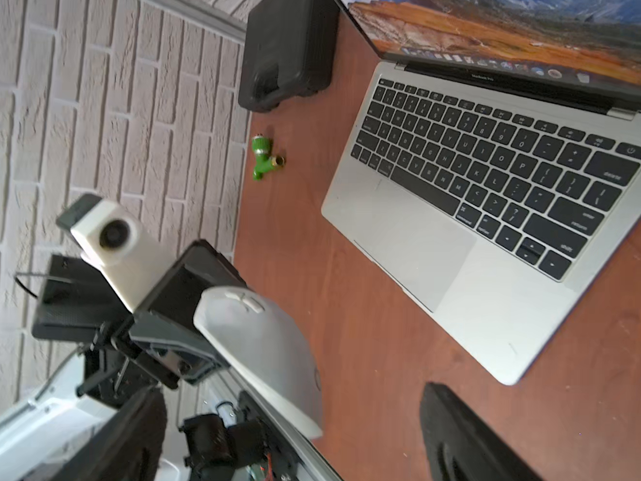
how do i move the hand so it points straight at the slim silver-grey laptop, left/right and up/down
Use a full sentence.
The planar move that aligns the end effector with the slim silver-grey laptop is 16.8 cm right and 8.8 cm up.
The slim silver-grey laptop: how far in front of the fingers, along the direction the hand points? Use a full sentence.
The slim silver-grey laptop lies ahead of the gripper tips, along the gripper axis, by 18.3 cm.
